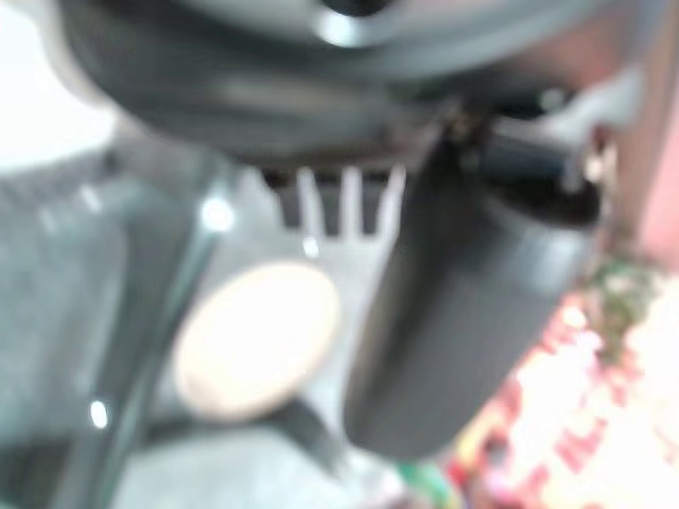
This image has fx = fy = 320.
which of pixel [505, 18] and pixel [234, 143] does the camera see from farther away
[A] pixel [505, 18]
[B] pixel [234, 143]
[B] pixel [234, 143]

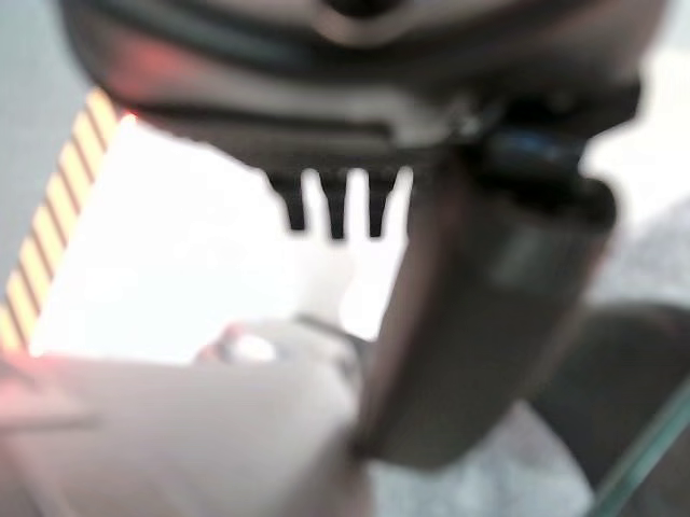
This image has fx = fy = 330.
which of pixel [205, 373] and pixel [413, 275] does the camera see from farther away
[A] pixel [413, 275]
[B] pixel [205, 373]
[B] pixel [205, 373]

